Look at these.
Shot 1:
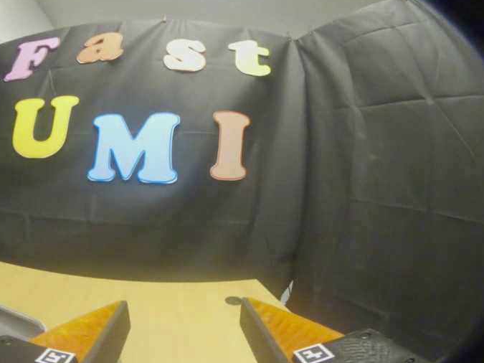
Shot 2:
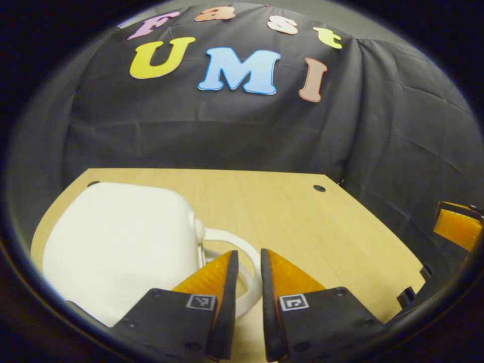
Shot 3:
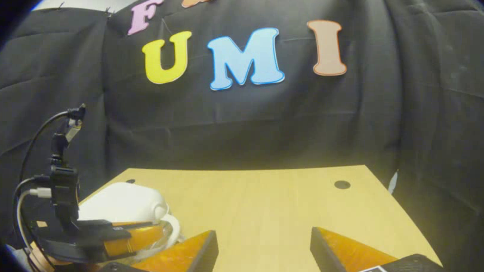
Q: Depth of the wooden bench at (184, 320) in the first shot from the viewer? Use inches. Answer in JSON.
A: {"estimate_in": 17.8}
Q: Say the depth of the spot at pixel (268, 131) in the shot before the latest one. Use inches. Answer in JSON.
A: {"estimate_in": 33.0}
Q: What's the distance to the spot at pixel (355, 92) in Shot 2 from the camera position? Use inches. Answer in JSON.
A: {"estimate_in": 26.6}
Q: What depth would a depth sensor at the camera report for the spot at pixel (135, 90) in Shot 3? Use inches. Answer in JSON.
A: {"estimate_in": 35.8}
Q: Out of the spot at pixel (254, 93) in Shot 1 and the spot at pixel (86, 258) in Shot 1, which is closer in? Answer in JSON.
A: {"estimate": "spot at pixel (86, 258) in Shot 1"}
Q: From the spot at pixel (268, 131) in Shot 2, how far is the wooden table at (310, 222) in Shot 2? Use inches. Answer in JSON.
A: {"estimate_in": 23.9}
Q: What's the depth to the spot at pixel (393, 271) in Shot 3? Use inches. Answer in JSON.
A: {"estimate_in": 1.8}
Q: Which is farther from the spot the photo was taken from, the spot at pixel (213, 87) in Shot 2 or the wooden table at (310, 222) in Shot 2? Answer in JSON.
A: {"estimate": "spot at pixel (213, 87) in Shot 2"}
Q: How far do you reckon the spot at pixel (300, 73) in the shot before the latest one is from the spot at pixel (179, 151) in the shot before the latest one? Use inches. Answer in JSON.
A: {"estimate_in": 33.1}
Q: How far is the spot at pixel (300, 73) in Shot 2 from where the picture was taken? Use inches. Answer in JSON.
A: {"estimate_in": 26.0}
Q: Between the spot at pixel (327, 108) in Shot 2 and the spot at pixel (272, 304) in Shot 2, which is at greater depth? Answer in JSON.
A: {"estimate": "spot at pixel (327, 108) in Shot 2"}
